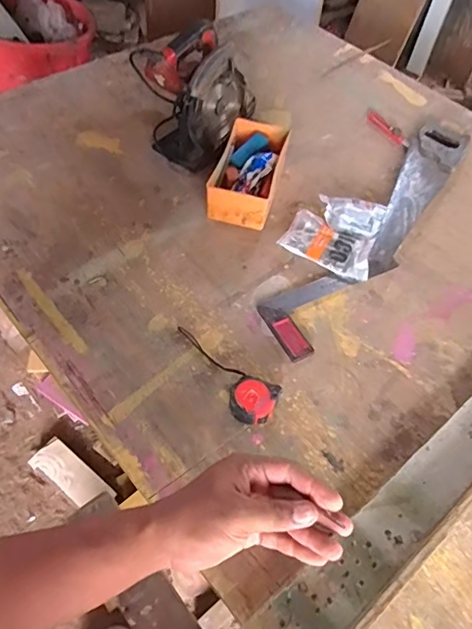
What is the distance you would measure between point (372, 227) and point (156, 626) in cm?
75.8

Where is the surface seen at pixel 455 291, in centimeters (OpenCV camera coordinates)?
(41.6, -4.3, 93.1)

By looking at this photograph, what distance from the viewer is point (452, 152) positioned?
1.16 m

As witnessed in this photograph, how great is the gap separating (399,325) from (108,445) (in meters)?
0.53

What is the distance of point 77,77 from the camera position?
4.096ft

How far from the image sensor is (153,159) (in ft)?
3.56

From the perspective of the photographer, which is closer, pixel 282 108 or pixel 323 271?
pixel 323 271

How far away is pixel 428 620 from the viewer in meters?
0.60

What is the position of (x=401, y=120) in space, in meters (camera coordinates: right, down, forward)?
(0.426, -0.498, 1.263)

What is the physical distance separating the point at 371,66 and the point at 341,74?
10.8 centimetres

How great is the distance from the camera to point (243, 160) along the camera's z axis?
1.04 m

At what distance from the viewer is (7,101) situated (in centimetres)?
118.6

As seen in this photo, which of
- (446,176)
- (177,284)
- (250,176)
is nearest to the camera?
(177,284)

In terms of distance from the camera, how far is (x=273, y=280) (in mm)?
905

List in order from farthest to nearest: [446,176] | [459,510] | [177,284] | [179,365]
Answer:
[446,176], [177,284], [179,365], [459,510]

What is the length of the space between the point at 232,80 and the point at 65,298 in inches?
22.61

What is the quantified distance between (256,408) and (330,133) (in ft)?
2.60

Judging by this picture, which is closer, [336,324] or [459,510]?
[459,510]

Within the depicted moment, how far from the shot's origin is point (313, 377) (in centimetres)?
78.7

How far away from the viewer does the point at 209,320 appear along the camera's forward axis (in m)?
0.84

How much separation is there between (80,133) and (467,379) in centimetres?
95.5

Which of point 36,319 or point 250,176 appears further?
point 250,176

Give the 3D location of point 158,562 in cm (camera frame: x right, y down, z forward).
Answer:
(-6.3, 20.1, 39.8)
